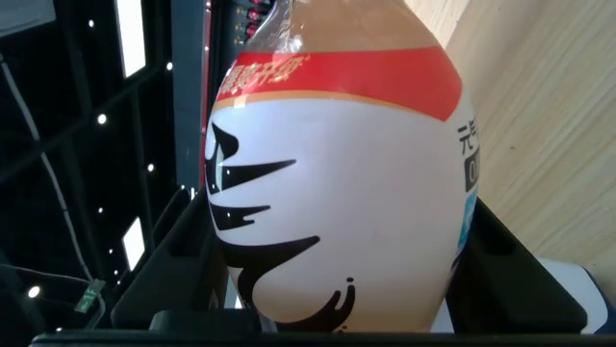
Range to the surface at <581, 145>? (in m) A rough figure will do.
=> Around 0.17 m.
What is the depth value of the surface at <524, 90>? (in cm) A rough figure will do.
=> Roughly 23 cm from the viewpoint.
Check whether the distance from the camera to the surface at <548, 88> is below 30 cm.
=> Yes
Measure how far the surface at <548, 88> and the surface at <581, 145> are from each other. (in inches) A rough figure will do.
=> ~2 in
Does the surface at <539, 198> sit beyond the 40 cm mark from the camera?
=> No
